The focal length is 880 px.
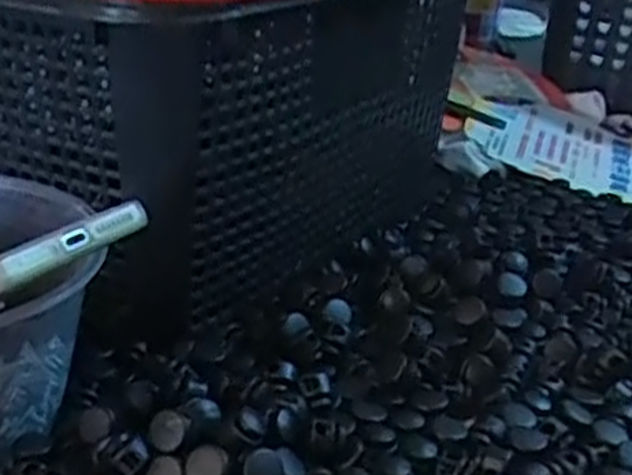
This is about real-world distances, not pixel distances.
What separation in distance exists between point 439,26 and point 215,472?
33.4 centimetres

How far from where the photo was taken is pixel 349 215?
540 millimetres

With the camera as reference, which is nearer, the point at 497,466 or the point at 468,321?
the point at 497,466

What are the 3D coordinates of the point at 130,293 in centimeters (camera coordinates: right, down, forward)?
(-8.9, 2.7, 42.2)

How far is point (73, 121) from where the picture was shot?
387 mm

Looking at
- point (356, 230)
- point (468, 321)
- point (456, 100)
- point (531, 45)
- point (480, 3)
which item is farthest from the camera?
point (531, 45)

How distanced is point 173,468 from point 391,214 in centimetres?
28.5

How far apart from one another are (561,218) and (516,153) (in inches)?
4.41

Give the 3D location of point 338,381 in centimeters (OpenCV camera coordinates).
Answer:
(1.0, 6.6, 40.8)

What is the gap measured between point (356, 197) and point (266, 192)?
0.356ft

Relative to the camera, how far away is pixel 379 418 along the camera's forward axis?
1.252ft

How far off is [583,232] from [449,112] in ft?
0.603

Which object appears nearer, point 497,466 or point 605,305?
point 497,466

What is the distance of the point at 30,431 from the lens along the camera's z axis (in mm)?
363

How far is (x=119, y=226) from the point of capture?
0.315m

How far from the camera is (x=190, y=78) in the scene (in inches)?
14.43

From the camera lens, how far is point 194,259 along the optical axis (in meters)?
0.416

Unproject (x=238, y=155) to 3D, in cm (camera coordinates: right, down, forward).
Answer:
(-3.6, -3.8, 40.7)

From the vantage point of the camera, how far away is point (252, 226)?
44.2cm

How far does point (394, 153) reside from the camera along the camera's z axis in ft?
1.832

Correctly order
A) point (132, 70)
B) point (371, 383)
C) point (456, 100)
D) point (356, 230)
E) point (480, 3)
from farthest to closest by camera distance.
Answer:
point (480, 3), point (456, 100), point (356, 230), point (371, 383), point (132, 70)

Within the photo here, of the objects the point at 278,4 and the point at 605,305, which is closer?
the point at 278,4

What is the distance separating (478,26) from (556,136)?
0.987 ft
